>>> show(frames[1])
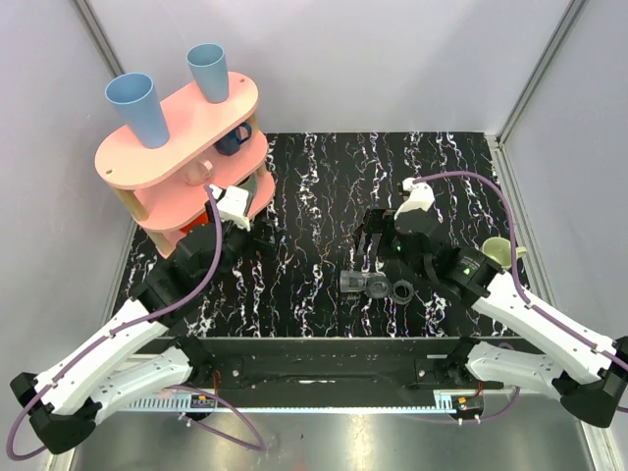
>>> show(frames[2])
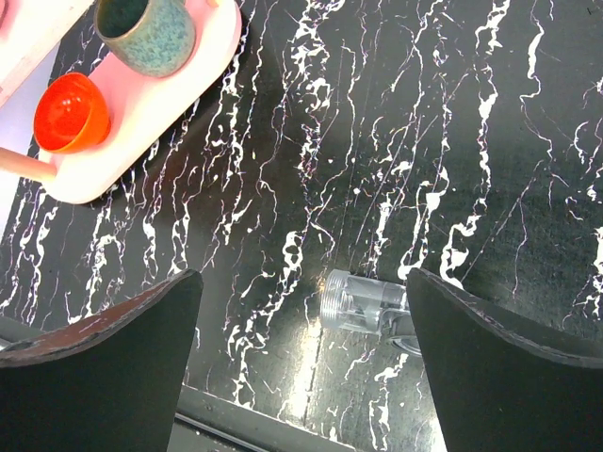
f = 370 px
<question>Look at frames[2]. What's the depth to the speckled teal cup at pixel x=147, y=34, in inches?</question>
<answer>16.7 inches</answer>
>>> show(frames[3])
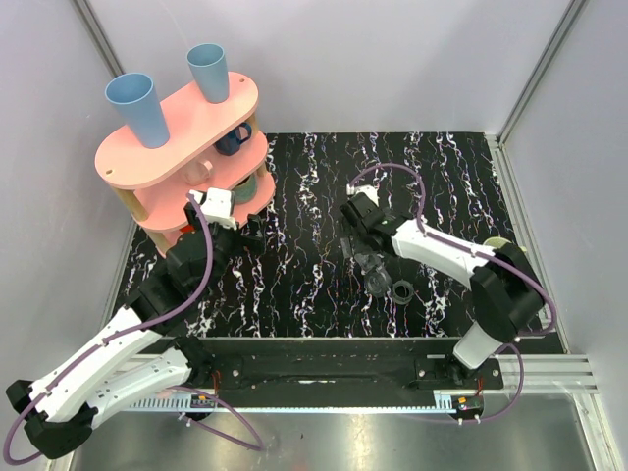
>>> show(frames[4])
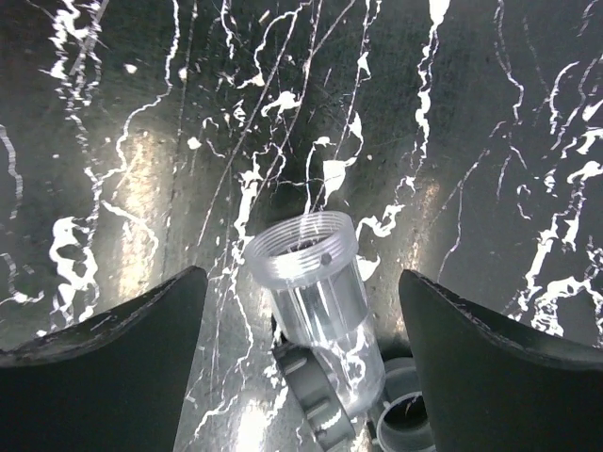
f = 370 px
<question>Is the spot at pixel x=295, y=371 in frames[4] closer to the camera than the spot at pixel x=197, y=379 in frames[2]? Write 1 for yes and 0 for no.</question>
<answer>1</answer>
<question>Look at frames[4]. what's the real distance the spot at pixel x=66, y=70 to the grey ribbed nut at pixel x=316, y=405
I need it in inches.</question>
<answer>8.4 inches</answer>
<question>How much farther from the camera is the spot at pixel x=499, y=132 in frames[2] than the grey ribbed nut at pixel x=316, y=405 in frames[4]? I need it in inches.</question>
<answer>6.9 inches</answer>
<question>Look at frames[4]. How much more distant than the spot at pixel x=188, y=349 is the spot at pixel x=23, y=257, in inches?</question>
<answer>3.3 inches</answer>
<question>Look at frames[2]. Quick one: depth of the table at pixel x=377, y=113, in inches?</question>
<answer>16.1 inches</answer>
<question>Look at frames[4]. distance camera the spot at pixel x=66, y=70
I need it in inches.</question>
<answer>7.4 inches</answer>
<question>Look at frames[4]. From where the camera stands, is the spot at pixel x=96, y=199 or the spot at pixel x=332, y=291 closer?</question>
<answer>the spot at pixel x=332, y=291</answer>
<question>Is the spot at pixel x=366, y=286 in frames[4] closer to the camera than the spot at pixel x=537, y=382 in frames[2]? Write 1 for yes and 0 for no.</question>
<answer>0</answer>
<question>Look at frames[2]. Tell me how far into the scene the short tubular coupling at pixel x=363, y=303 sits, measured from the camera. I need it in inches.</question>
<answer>13.2 inches</answer>
